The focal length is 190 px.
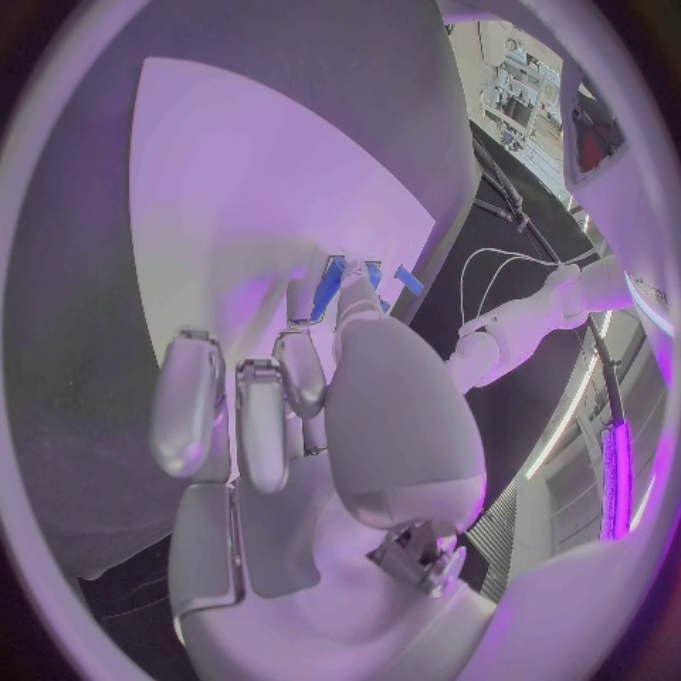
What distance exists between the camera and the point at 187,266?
0.07 meters

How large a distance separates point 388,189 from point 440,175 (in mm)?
147

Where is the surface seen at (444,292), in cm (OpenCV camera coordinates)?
(45.0, -15.0, 69.0)

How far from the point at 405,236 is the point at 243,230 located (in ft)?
0.70

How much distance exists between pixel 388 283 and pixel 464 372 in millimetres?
203

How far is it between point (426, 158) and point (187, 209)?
23.7cm

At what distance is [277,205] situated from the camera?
0.09 meters

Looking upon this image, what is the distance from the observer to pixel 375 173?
0.13 meters

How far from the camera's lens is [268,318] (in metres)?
0.14

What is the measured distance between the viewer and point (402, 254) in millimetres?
260

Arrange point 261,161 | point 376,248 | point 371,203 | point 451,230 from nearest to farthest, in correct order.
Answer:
point 261,161 < point 371,203 < point 376,248 < point 451,230

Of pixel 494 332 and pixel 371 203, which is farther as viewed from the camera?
pixel 494 332

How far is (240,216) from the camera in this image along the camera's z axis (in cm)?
8.3

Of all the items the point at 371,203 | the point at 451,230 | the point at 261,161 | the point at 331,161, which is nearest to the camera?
the point at 261,161

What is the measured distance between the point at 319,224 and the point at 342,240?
1.24 inches

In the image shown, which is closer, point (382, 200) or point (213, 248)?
point (213, 248)

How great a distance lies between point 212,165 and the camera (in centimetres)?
5.9

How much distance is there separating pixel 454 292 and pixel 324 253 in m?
0.72

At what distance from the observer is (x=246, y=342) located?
135 mm

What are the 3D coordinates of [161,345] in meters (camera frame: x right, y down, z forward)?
(-0.097, 0.003, 0.082)

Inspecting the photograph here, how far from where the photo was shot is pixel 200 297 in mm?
89

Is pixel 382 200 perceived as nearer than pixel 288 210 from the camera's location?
No

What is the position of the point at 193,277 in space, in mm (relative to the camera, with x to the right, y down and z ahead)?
(-71, -25, 80)
